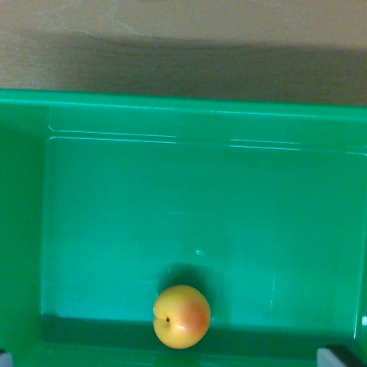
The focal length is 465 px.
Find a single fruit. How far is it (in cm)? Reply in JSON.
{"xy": [182, 316], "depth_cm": 46.0}
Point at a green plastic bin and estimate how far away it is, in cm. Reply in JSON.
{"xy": [1, 229], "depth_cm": 42.9}
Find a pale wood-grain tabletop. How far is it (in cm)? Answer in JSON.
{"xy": [150, 39], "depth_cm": 49.0}
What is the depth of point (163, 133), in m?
0.477
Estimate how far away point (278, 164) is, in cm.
49.2
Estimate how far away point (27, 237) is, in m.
0.478
